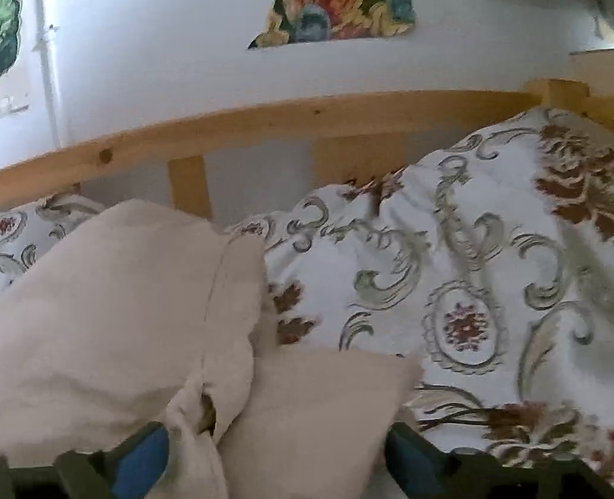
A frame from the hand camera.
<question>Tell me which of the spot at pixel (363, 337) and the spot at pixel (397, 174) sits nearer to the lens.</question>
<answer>The spot at pixel (363, 337) is nearer.</answer>
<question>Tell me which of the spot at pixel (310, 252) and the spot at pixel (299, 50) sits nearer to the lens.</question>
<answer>The spot at pixel (310, 252) is nearer.</answer>
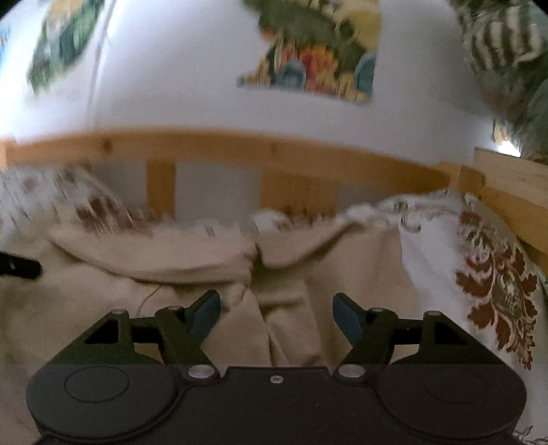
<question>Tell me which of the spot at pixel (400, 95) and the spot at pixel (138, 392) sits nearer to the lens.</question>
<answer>The spot at pixel (138, 392) is nearer.</answer>
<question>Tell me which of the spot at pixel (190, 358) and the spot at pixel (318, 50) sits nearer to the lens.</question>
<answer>The spot at pixel (190, 358) is nearer.</answer>
